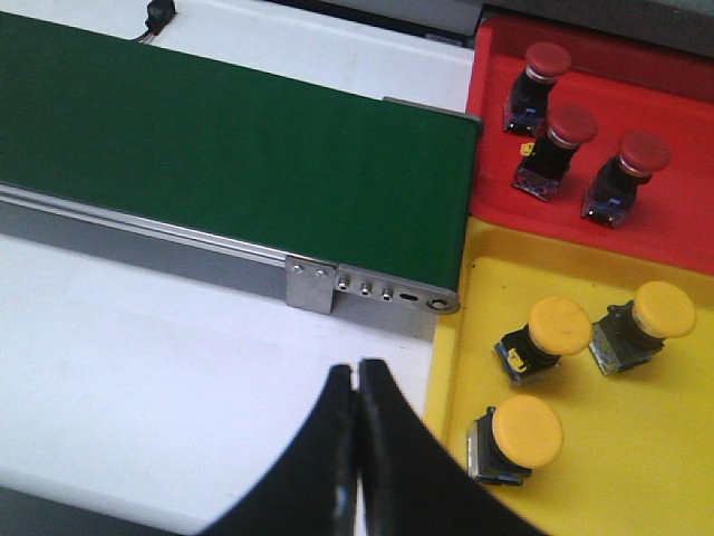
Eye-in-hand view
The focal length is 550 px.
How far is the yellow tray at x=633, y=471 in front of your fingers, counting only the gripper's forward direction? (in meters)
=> 0.192 m
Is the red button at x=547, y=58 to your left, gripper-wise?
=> No
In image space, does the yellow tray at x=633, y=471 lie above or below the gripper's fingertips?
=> Below
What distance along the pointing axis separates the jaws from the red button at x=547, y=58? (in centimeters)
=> 38.2 cm
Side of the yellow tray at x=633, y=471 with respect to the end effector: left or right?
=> Right
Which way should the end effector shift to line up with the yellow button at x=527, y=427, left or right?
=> Right
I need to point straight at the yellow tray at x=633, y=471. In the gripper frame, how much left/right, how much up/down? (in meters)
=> 0.177 m right; 0.187 m down
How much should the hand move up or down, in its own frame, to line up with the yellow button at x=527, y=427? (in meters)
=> 0.118 m down
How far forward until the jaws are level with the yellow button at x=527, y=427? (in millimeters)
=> 146 mm
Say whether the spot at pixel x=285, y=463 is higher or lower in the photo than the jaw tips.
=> Lower
